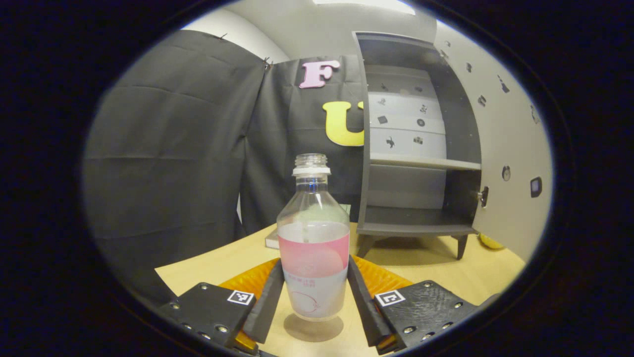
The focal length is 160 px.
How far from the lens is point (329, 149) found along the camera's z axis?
0.813 m

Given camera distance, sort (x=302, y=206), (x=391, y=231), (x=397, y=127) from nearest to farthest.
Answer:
(x=302, y=206) < (x=391, y=231) < (x=397, y=127)

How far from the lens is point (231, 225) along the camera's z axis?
869 millimetres

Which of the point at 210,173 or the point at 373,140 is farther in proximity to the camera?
the point at 210,173

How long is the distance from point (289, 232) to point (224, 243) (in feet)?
3.224

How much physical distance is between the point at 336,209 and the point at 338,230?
1.8 centimetres

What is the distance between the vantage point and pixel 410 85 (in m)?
0.532

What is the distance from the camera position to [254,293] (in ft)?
0.240

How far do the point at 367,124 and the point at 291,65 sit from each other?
1.036 m

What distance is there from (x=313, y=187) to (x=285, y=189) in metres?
0.838

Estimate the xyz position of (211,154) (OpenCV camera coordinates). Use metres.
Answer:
(-0.581, -0.165, 0.726)

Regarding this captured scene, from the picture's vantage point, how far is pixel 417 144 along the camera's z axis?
55.7cm

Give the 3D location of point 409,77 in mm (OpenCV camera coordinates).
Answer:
(468, -592, 526)

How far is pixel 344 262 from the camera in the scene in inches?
4.30

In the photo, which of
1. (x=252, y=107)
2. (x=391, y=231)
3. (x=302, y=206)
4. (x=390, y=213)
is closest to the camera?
(x=302, y=206)

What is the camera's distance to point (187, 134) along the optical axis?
0.571 meters

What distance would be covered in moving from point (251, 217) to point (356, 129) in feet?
3.045

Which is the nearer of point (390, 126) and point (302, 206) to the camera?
point (302, 206)

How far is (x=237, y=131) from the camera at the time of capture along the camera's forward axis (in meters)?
0.859

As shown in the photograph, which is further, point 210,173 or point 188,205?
point 210,173

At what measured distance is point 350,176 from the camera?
78.6 centimetres

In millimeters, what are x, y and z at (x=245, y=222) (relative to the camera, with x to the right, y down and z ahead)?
(-507, 336, 1026)

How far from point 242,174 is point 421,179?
3.304 feet
